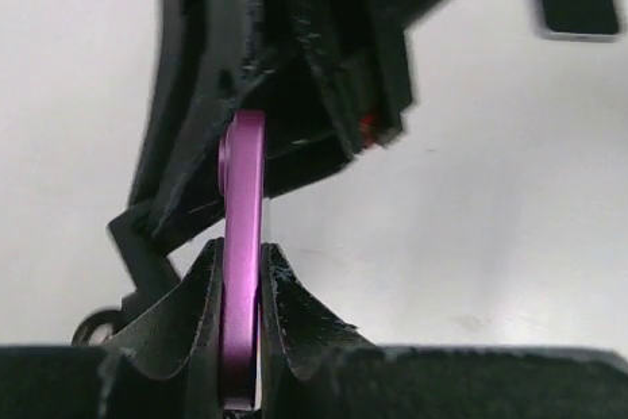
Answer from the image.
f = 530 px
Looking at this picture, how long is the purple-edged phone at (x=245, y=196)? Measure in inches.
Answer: 2.6
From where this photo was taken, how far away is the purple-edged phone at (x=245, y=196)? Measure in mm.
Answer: 118
